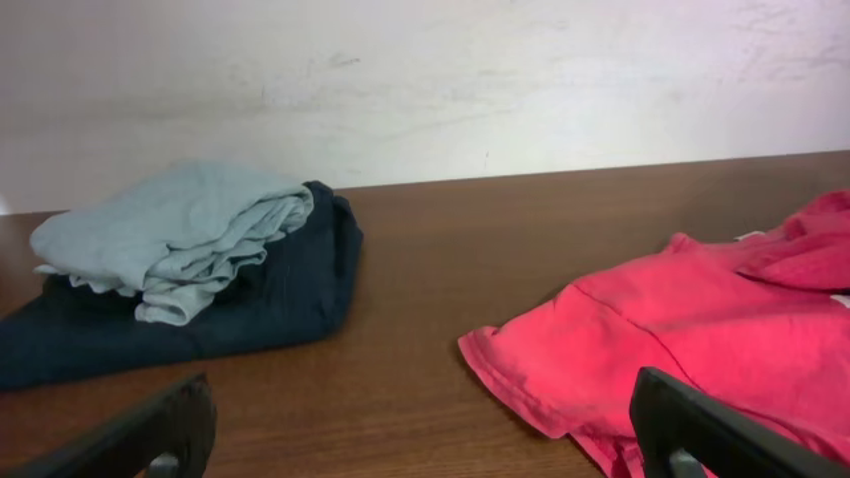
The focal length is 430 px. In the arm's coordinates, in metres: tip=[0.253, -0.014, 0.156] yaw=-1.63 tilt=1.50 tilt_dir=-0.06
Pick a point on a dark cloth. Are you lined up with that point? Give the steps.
Dark cloth: pixel (75, 337)
Spot straight below the gripper: below the picture
Error right in the picture ~ -0.262 m
Error up in the picture ~ 0.168 m
Picture right, in the arm's axes = (cos(yaw), sin(yaw)) = (cos(-1.63), sin(-1.63)) = (-0.059, -0.998)
Picture up, in the arm's axes = (-sin(yaw), cos(yaw)) = (0.998, -0.059)
Move = error right * picture right + error up * picture up = -0.262 * (-0.059, -0.998) + 0.168 * (0.998, -0.059) = (0.183, 0.252) m
Goal = tip + move = (0.253, -0.014) + (0.183, 0.252) = (0.436, 0.238) m
Length of the move = sqrt(0.183**2 + 0.252**2) = 0.311 m
Lined up (within 0.02 m)? 0.311 >= 0.02, so no
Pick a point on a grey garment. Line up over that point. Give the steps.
Grey garment: pixel (164, 243)
Spot straight below the gripper: below the picture
Error right in the picture ~ -0.200 m
Error up in the picture ~ 0.210 m
Picture right, in the arm's axes = (cos(yaw), sin(yaw)) = (cos(-1.63), sin(-1.63)) = (-0.059, -0.998)
Picture up, in the arm's axes = (-sin(yaw), cos(yaw)) = (0.998, -0.059)
Move = error right * picture right + error up * picture up = -0.200 * (-0.059, -0.998) + 0.210 * (0.998, -0.059) = (0.221, 0.187) m
Goal = tip + move = (0.253, -0.014) + (0.221, 0.187) = (0.474, 0.173) m
Length of the move = sqrt(0.221**2 + 0.187**2) = 0.289 m
Lined up before the move (within 0.02 m)? 0.289 >= 0.02, so no
